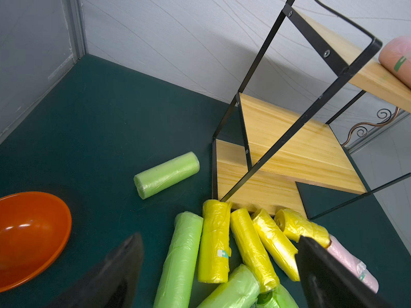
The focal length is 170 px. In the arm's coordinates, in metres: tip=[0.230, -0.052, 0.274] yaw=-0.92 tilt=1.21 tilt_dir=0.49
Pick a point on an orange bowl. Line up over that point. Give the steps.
Orange bowl: at (16, 239)
Going straight down, the gripper lands at: (160, 285)
Error right in the picture ≈ -0.203 m
Error up in the picture ≈ 0.043 m
Picture right, in the arm's axes = (cos(yaw), sin(yaw)) = (cos(-0.92), sin(-0.92)) = (0.606, -0.796)
Picture up, in the arm's axes = (-sin(yaw), cos(yaw)) = (0.796, 0.606)
Move = error right × picture right + error up × picture up = -0.203 × (0.606, -0.796) + 0.043 × (0.796, 0.606) = (-0.089, 0.188) m
Target = tip + move = (0.230, -0.052) + (-0.089, 0.188) = (0.141, 0.136) m
Length of the move = √((-0.089)² + 0.188²) = 0.208 m
Already lined up (within 0.02 m)? 0.208 ≥ 0.02, so no
